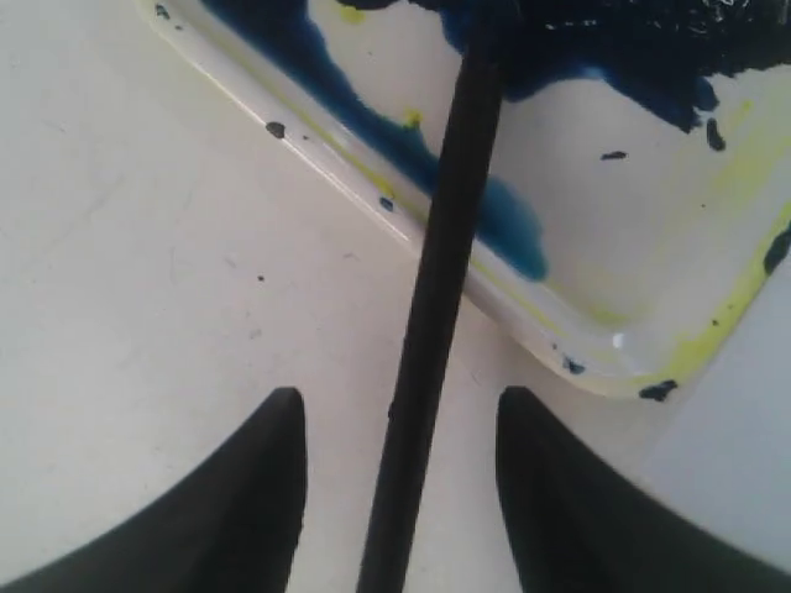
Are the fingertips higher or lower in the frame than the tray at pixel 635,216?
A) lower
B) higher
A
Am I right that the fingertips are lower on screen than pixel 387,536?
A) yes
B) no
B
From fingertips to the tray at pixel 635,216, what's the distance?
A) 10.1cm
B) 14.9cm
A
